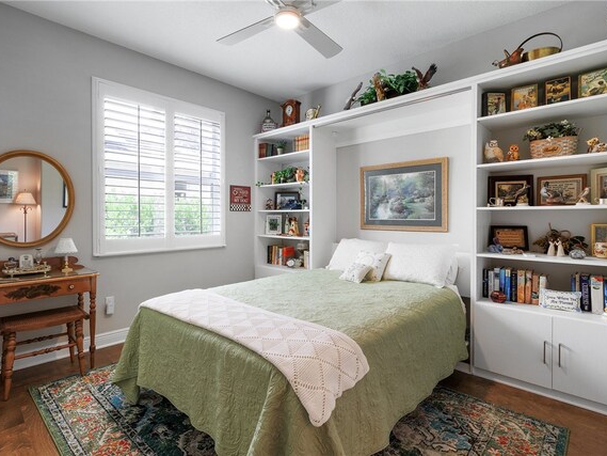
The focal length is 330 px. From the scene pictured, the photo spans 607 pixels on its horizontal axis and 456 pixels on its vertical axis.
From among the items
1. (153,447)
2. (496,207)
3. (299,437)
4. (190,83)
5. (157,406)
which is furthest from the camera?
(190,83)

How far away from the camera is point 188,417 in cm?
188

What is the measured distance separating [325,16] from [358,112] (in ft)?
3.01

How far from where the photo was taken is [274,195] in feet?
14.8

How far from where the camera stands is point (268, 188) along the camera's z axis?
444 centimetres

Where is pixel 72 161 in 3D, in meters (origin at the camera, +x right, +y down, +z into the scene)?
(-2.02, -0.58, 2.86)

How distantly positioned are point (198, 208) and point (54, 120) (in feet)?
4.93

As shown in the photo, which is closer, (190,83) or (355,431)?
(355,431)

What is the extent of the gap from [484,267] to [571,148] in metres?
1.02

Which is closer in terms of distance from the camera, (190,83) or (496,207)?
(496,207)

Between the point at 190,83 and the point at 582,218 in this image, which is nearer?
the point at 582,218

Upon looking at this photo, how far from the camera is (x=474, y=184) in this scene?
8.51ft

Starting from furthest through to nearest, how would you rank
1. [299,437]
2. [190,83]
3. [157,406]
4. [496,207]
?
[190,83] > [496,207] > [157,406] > [299,437]

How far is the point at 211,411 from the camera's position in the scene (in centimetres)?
160

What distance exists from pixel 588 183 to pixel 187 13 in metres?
3.23

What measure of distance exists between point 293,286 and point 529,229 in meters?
1.93

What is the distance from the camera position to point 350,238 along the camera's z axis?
383 cm

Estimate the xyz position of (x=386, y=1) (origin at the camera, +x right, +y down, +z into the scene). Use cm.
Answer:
(61, -165, 245)

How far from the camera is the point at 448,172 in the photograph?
311 centimetres

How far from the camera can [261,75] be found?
3.69 m

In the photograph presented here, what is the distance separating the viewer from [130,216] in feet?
10.5

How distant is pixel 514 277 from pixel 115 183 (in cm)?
350

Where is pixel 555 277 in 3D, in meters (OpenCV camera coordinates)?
(1.91, 0.37, 2.57)
